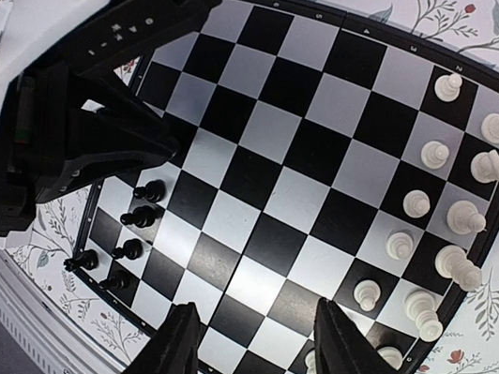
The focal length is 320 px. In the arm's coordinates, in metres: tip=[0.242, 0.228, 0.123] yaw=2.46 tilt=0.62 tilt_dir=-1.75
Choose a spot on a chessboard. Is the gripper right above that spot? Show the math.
Chessboard: at (302, 108)
Where the gripper would land: (307, 253)
Error right in the image ≈ 0.000 m
Error up in the image ≈ 0.089 m
Image right, in the arm's axes = (cos(yaw), sin(yaw)) = (cos(2.46), sin(2.46)) = (-0.777, 0.630)
Image up, in the arm's axes = (-sin(yaw), cos(yaw)) = (-0.630, -0.777)
Move = error right × image right + error up × image up = 0.000 × (-0.777, 0.630) + 0.089 × (-0.630, -0.777) = (-0.056, -0.069) m
New position = tip + move = (0.242, 0.228) + (-0.056, -0.069) = (0.186, 0.159) m
Distance to move = √((-0.056)² + (-0.069)²) = 0.089 m
Lined up (within 0.02 m)? 0.089 ≥ 0.02, so no
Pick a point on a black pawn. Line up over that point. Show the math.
Black pawn: at (85, 261)
Where the gripper would land: (307, 253)
Error right in the image ≈ -0.180 m
Error up in the image ≈ -0.020 m
Image right, in the arm's axes = (cos(yaw), sin(yaw)) = (cos(2.46), sin(2.46)) = (-0.777, 0.630)
Image up, in the arm's axes = (-sin(yaw), cos(yaw)) = (-0.630, -0.777)
Move = error right × image right + error up × image up = -0.180 × (-0.777, 0.630) + (-0.020) × (-0.630, -0.777) = (0.152, -0.098) m
New position = tip + move = (0.242, 0.228) + (0.152, -0.098) = (0.394, 0.130) m
Distance to move = √(0.152² + (-0.098)²) = 0.181 m
Lined up before moving (within 0.02 m)? 0.181 ≥ 0.02, so no
